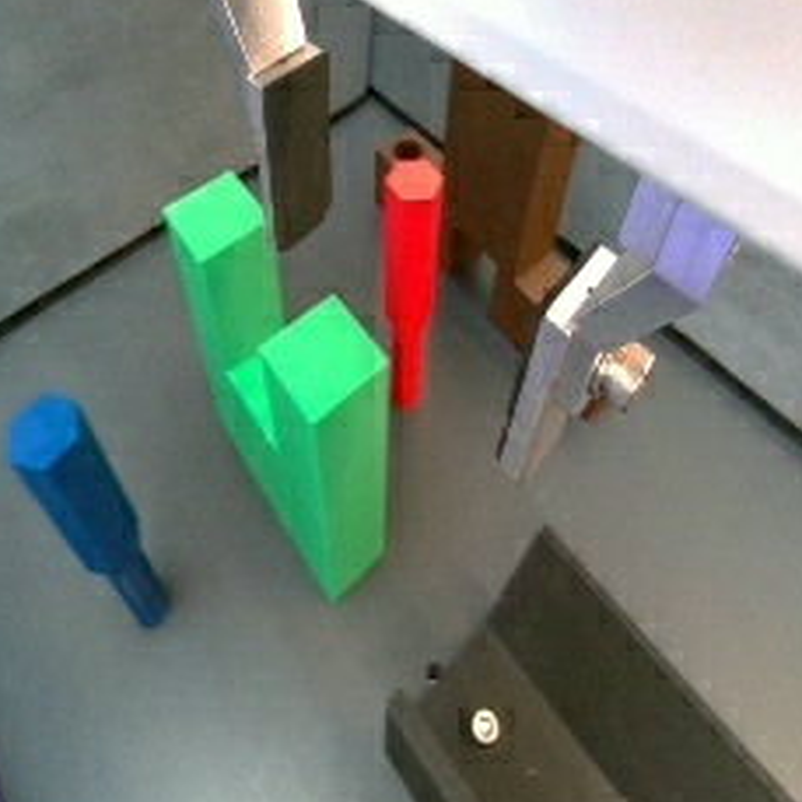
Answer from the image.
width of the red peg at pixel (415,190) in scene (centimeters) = 2.1
